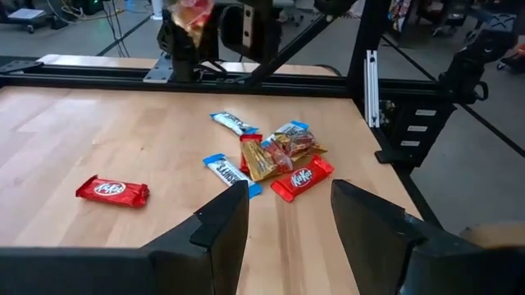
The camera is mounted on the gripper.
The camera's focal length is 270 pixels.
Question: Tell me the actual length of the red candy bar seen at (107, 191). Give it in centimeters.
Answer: 8.2

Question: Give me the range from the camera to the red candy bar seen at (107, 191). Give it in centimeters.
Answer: 32.2

